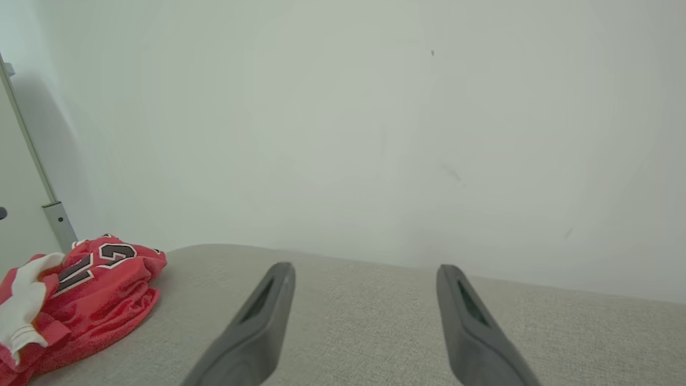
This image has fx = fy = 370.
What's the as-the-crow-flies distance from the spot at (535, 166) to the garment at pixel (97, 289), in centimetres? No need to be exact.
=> 51
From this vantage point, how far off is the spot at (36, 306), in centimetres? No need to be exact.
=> 30
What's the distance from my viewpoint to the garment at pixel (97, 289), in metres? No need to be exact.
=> 0.35
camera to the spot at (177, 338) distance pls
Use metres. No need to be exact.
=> 0.32
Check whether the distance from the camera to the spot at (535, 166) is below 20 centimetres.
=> No.
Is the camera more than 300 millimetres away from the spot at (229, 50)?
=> Yes.
